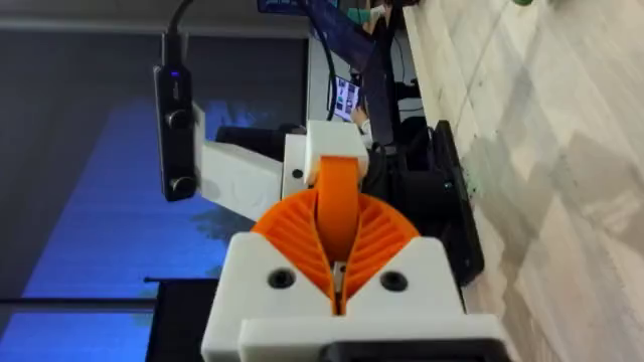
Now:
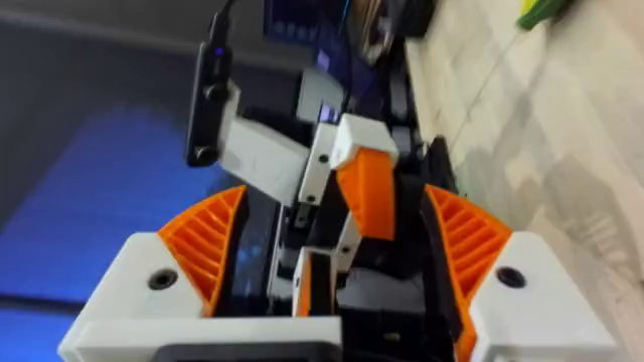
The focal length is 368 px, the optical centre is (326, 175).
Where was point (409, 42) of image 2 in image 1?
[406, 9]
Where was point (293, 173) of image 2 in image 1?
[272, 193]
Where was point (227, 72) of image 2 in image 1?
[189, 96]
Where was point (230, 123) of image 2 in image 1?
[202, 148]
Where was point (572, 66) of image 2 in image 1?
[575, 43]
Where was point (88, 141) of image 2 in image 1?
[107, 140]
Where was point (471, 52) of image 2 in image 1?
[467, 21]
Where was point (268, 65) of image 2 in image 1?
[271, 39]
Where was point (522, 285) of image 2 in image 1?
on the gripper
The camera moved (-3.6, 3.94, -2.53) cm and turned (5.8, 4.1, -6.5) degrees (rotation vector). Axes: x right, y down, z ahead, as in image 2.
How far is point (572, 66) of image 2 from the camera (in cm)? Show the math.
In image 1: (575, 43)
Lens distortion: small
Without the rotation = (575, 43) rotated by (-5.8, -4.1, 6.5) degrees = (543, 114)
Shift in y = 114 − 66 = 48 px
Pixels from centre = 114 − 175 = -61 px
Depth = (focal length × move down − pixels from centre × move ahead) ÷ shift = (368 × 3.94 − (-61) × (-2.53)) ÷ 48 = (1449.92 − 154.33) ÷ 48 = 1295.59 ÷ 48 = 27.0 cm
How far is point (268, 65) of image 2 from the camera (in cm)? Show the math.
In image 1: (271, 39)
Lens distortion: small
Without the rotation = (271, 39) rotated by (-5.8, -4.1, 6.5) degrees = (259, 72)
Shift in x = 259 − 268 = -9 px, too small to triangulate
Estimated depth ≈ 191.6 cm
